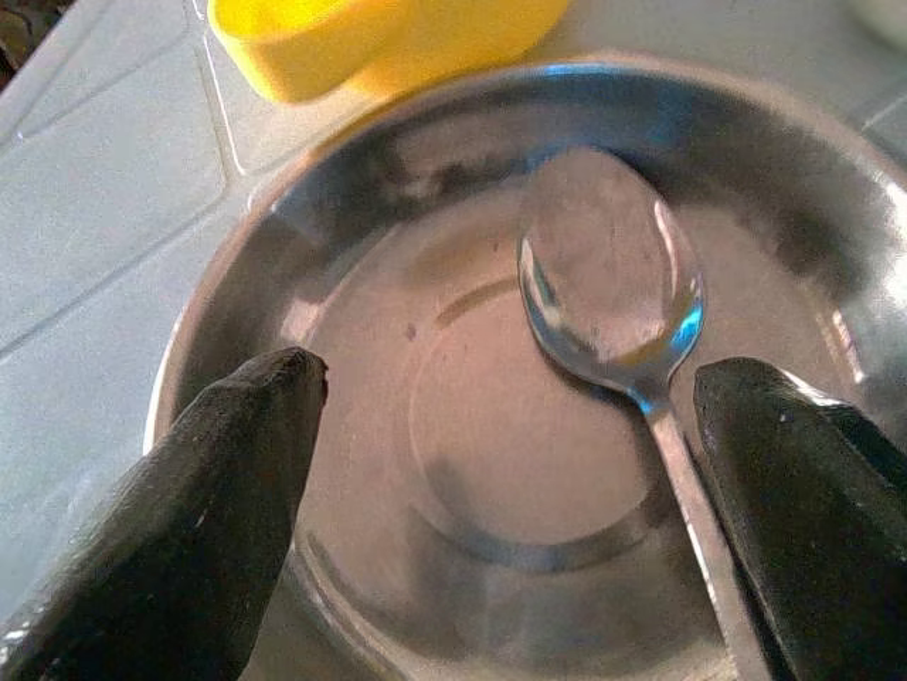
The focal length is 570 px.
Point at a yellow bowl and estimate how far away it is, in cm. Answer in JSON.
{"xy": [294, 48], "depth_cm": 12.7}
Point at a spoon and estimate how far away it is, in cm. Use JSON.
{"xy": [610, 273], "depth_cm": 12.9}
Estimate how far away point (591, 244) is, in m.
0.133
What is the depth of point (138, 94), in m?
0.250
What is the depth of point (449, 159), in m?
0.153
